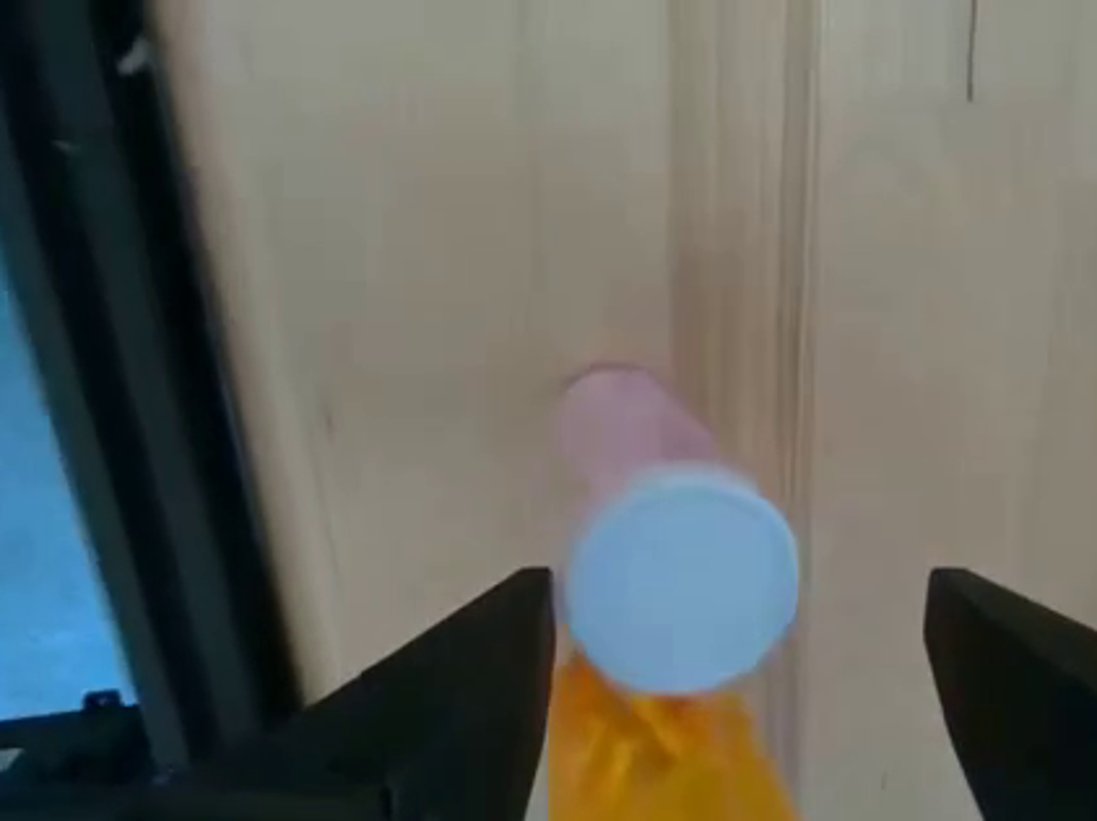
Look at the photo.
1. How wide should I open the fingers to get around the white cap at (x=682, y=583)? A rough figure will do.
26 mm
